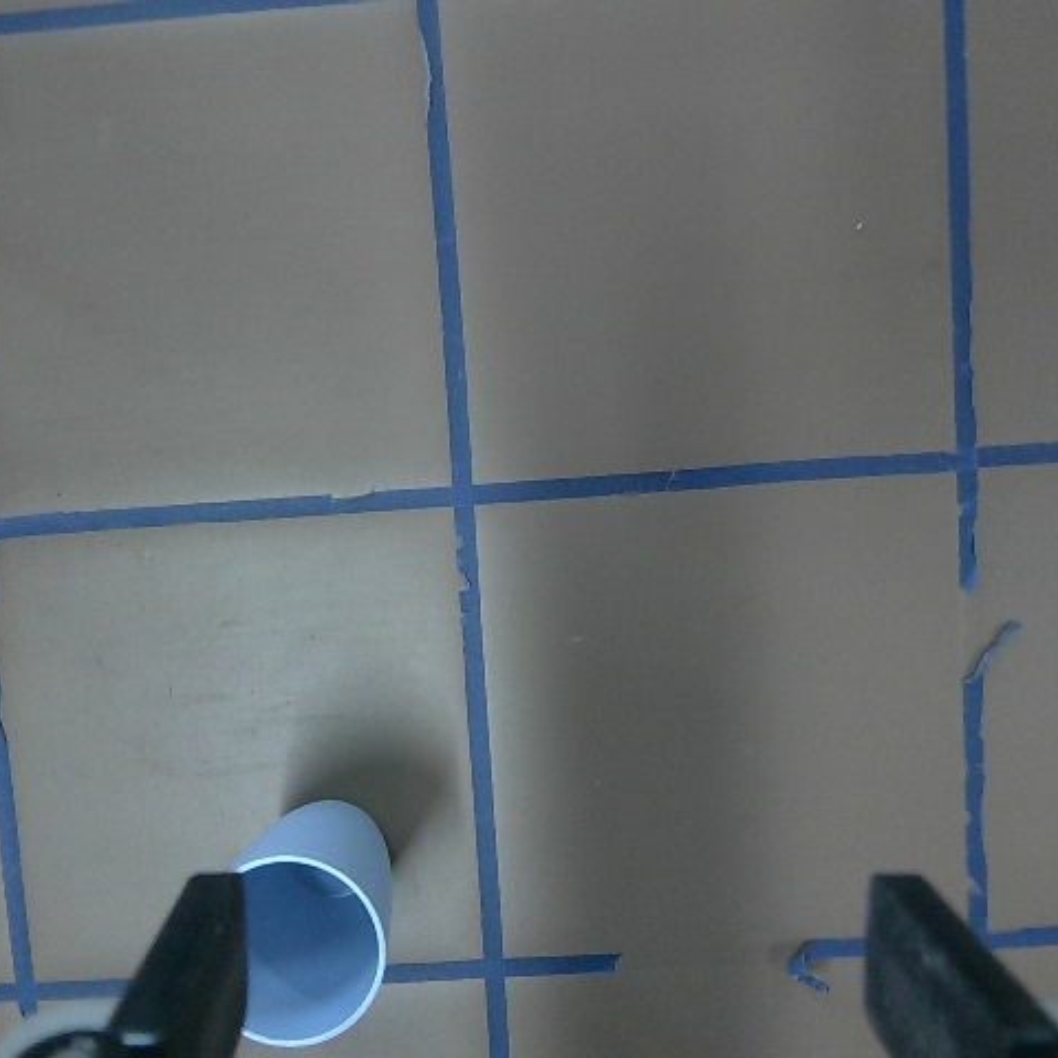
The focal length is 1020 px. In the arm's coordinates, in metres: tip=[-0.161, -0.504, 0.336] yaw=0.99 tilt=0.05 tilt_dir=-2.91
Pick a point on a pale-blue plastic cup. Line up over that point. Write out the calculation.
Pale-blue plastic cup: pixel (342, 913)
Where the gripper would land: (518, 600)
Error right in the image: about -0.089 m
Error up in the image: about -0.156 m
Image right, in the arm's axes = (cos(yaw), sin(yaw)) = (cos(0.99), sin(0.99)) = (0.549, 0.836)
Image up, in the arm's axes = (-sin(yaw), cos(yaw)) = (-0.836, 0.549)
Move = error right * image right + error up * image up = -0.089 * (0.549, 0.836) + (-0.156) * (-0.836, 0.549) = (0.082, -0.160) m
New position = tip + move = (-0.161, -0.504) + (0.082, -0.160) = (-0.079, -0.664) m
Length of the move = sqrt(0.082^2 + (-0.160)^2) = 0.180 m
Lined up already (within 0.02 m)? 0.180 >= 0.02, so no
